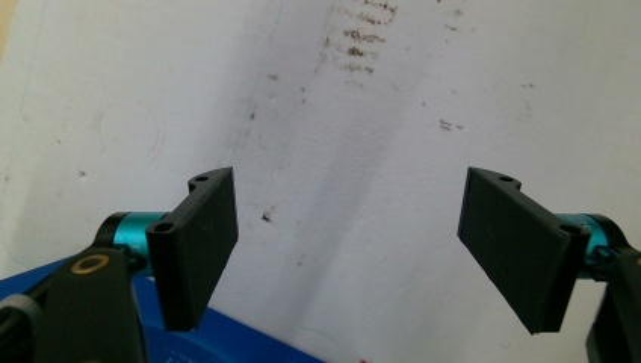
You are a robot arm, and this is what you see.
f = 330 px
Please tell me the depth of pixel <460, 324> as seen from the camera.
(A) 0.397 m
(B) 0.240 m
(B)
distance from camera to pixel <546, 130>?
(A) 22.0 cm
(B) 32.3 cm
(A)
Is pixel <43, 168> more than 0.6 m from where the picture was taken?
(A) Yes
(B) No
(B)
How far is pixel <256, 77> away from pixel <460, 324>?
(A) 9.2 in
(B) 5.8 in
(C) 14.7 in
(A)
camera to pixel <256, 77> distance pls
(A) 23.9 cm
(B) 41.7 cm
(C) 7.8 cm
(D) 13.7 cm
(A)
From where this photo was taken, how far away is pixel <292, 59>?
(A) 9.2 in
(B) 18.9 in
(A)
